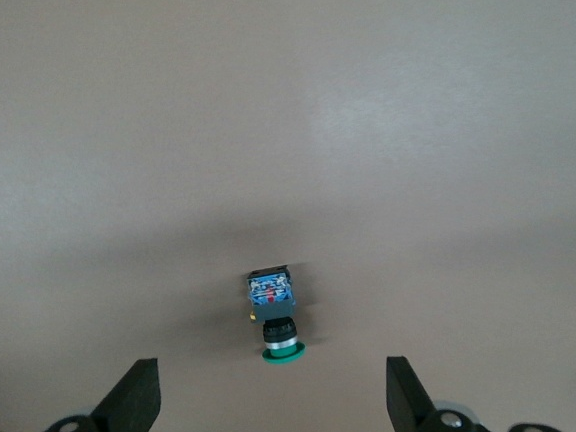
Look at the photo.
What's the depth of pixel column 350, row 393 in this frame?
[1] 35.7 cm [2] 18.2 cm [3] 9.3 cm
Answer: 1
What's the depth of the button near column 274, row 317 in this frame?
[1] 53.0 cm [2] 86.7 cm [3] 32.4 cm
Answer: 3
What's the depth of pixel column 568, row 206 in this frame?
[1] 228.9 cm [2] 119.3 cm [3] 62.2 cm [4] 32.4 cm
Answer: 4
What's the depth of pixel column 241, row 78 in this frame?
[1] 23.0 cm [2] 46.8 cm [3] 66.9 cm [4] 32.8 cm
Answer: 4
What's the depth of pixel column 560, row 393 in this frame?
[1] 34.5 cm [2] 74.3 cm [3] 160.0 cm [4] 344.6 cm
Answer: 1
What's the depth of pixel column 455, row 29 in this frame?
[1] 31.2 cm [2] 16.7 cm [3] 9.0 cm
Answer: 1
